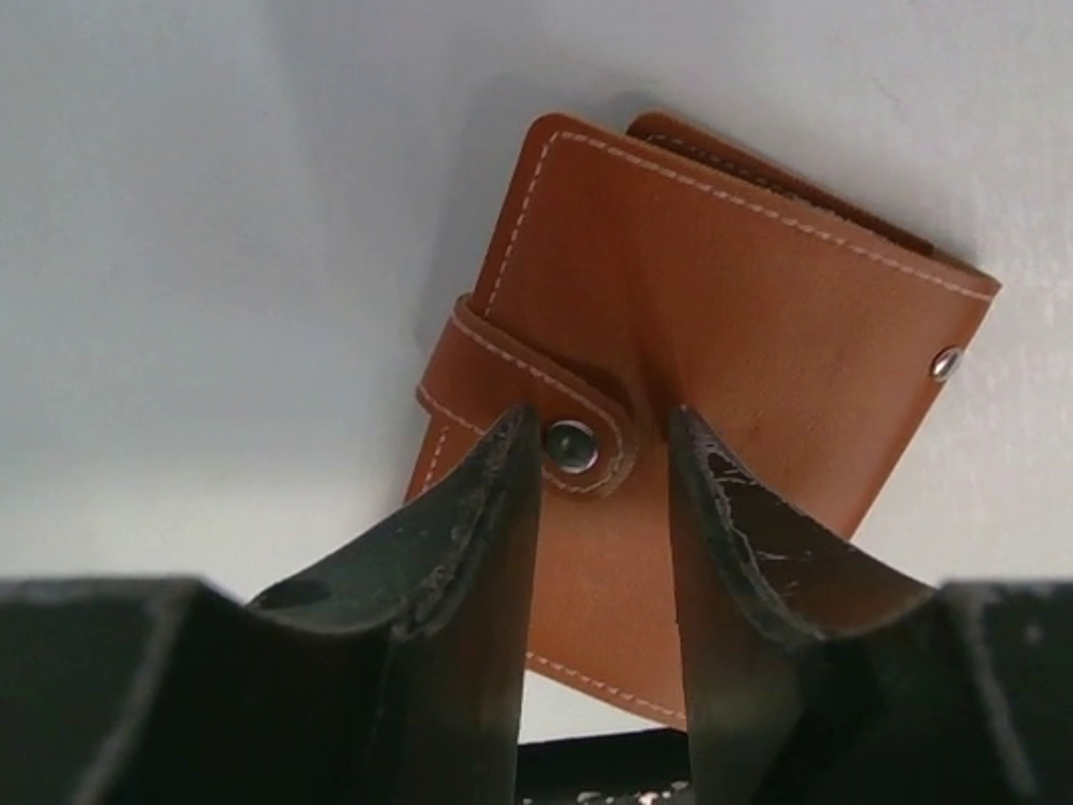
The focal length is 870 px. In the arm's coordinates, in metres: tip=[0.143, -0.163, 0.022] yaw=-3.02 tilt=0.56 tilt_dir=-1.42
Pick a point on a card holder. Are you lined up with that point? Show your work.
Card holder: pixel (691, 282)
Going straight down, the gripper lands at: (601, 428)
Offset right in the image: about 0.015 m
Offset up in the image: about 0.026 m
Image right, in the arm's axes = (cos(yaw), sin(yaw)) = (cos(-3.02), sin(-3.02)) = (-0.993, -0.121)
Image up, in the arm's axes = (-sin(yaw), cos(yaw)) = (0.121, -0.993)
Move = offset right * image right + offset up * image up = 0.015 * (-0.993, -0.121) + 0.026 * (0.121, -0.993) = (-0.012, -0.028) m
Target = tip + move = (0.143, -0.163) + (-0.012, -0.028) = (0.131, -0.191) m
Length of the move = sqrt((-0.012)^2 + (-0.028)^2) = 0.030 m
Lined up (within 0.02 m)? 0.030 >= 0.02, so no
